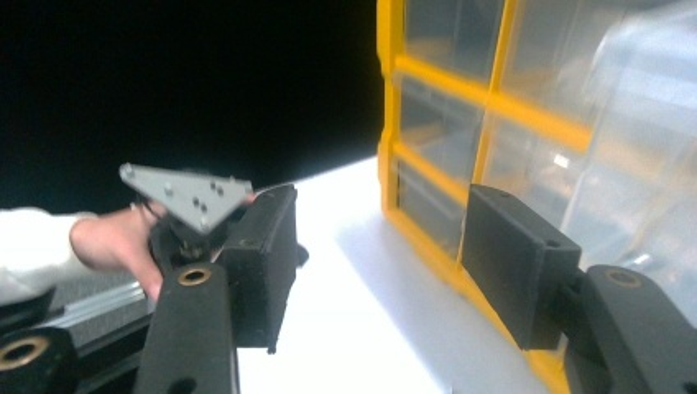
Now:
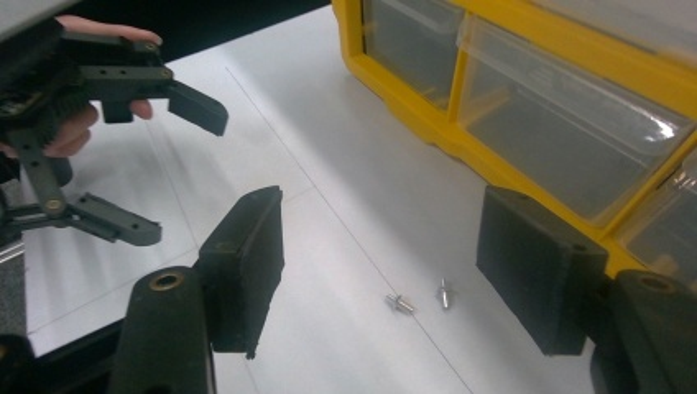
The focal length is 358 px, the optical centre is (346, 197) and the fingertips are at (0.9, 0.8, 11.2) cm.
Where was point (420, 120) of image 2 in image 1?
[436, 264]
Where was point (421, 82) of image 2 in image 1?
[438, 235]
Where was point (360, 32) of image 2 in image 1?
[396, 192]
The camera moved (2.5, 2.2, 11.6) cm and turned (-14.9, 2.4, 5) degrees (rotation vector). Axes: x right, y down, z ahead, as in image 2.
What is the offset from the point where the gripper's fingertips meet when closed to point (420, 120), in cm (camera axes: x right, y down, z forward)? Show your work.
In image 1: (436, 264)
Lens distortion: small
With the camera's turn undone = (436, 264) rotated by (14.9, -2.4, -5) degrees = (421, 163)
Shift in y = 163 − 120 = 43 px
Pixels from centre = 163 − 197 = -34 px
Depth = (focal length × move down − pixels from centre × move ahead) ÷ shift = (358 × 2.2 − (-34) × 11.6) ÷ 43 = (787.6 − (-394.4)) ÷ 43 = 1182 ÷ 43 = 27.5 cm
Right of the camera = (x − centre x) × depth ÷ focal length = (420 − 346) × 27.5 ÷ 358 = 5.7 cm
Down from the camera = (y − centre y) × depth ÷ focal length = (120 − 197) × 27.5 ÷ 358 = -5.9 cm
Offset = (right, down, depth) − fingertips = (5.7, -5.9, 27.5) − (0.9, 0.8, 11.2) = (4.8, -6.7, 16.3) cm
Is that point where the fingertips would close? no
